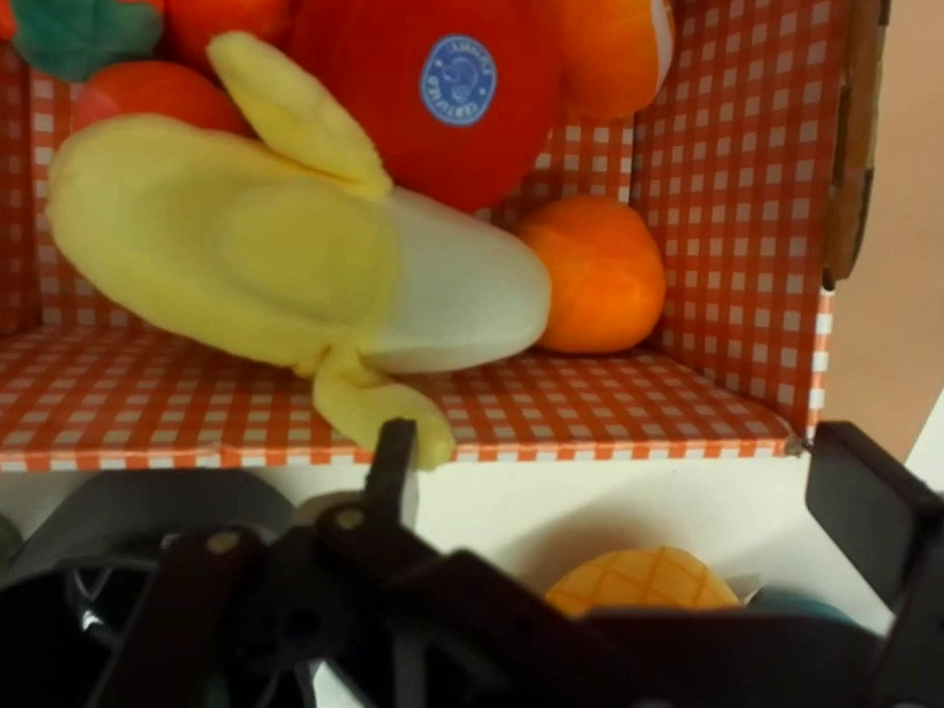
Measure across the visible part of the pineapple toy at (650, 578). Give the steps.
Physical size ≈ 6.9 cm
Edge pixels: (552, 585), (716, 575)
Size in the image = √((716 − 552)² + (585 − 575)²) = 164 px
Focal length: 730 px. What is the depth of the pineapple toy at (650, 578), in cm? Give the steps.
Depth = focal length × physical size / size in the image = 730 × 6.9 / 164 = 30.7 cm
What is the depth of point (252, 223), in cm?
14.8
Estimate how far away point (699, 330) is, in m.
0.24
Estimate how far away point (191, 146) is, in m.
0.17
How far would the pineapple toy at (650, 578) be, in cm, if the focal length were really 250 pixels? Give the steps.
Depth = focal length × physical size / size in the image = 250 × 6.9 / 164 = 10.5 cm
